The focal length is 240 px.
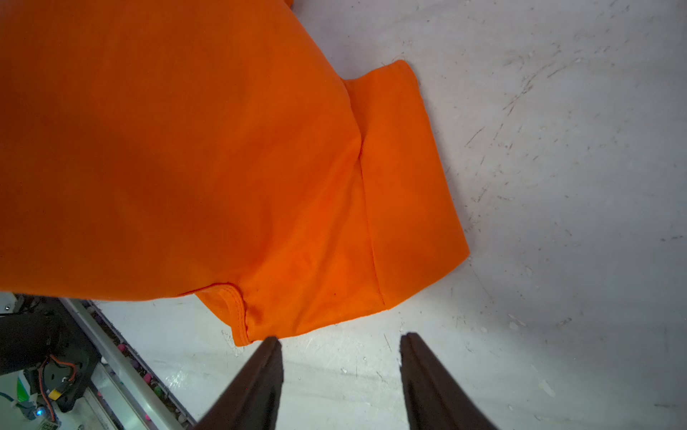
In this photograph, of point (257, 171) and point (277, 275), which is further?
point (277, 275)

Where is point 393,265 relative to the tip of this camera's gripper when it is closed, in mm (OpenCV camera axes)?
(40, -12, 87)

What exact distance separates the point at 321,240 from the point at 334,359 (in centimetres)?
9.2

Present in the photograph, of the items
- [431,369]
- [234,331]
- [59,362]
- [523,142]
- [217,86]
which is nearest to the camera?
[431,369]

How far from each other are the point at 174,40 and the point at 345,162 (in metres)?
0.126

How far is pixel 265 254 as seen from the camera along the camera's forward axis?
7.82 inches

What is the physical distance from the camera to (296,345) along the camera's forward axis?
8.34 inches

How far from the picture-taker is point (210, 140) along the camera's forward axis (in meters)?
0.128

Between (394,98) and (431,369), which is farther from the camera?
(394,98)

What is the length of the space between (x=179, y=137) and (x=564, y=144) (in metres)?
0.243

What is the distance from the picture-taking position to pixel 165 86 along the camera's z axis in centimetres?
10.6

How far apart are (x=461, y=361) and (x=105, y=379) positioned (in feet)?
1.296

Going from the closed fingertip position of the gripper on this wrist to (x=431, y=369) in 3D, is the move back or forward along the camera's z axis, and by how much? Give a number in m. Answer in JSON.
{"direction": "back", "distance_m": 0.021}

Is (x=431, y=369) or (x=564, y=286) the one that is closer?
(x=431, y=369)

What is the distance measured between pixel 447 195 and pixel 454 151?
0.131 feet

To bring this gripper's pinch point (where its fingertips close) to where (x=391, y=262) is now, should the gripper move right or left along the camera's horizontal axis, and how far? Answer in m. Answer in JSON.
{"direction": "right", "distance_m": 0.039}

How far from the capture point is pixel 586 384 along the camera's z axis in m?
0.146

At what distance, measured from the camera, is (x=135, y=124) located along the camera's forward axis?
0.104m

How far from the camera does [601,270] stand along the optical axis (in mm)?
152

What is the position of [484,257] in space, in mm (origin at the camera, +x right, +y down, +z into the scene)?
(105, 32, 175)

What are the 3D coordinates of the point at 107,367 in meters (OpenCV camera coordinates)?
(-0.284, 0.180, 0.294)

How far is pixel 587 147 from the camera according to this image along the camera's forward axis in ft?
0.541

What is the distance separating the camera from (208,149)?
129mm

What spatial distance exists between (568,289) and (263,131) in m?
0.215

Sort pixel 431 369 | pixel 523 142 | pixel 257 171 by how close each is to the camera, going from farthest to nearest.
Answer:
pixel 523 142 > pixel 257 171 > pixel 431 369

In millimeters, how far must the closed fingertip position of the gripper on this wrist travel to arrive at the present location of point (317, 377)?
134

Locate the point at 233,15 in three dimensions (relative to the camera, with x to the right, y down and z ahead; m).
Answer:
(-0.050, -0.085, 0.113)
